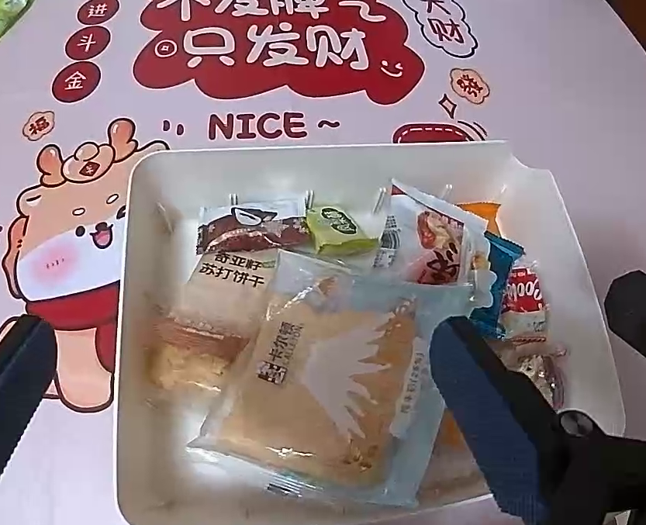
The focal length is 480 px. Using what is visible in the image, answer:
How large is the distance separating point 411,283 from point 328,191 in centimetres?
9.5

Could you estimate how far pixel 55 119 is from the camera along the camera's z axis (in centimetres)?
39.9

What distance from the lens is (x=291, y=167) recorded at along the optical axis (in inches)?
12.98

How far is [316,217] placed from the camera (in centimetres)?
35.4

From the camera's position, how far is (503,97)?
1.616 ft

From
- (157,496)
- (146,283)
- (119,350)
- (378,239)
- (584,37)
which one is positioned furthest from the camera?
(584,37)

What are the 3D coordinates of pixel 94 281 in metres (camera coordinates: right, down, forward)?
(-0.175, 0.018, 0.340)

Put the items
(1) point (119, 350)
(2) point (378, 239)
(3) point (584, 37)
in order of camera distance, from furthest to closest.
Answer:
(3) point (584, 37)
(2) point (378, 239)
(1) point (119, 350)

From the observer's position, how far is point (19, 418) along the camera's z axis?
0.083m

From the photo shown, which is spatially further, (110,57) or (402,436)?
(110,57)

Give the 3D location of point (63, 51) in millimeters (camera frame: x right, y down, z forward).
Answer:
(-288, -234, 441)

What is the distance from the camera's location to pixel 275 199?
35.3cm

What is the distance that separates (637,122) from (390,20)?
364 millimetres

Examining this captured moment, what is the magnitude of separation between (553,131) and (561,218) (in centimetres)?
20.9

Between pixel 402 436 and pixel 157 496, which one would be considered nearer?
pixel 402 436

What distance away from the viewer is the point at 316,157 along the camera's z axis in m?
0.325

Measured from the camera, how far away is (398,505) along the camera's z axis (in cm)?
23.2

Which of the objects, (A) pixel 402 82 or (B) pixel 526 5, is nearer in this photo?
(A) pixel 402 82

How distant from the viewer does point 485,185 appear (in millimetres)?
379

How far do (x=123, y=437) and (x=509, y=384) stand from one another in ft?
0.693

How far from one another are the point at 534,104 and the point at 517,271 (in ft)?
0.857

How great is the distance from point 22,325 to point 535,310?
337mm

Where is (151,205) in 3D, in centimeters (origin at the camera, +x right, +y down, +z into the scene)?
(-12.1, -3.9, 32.2)
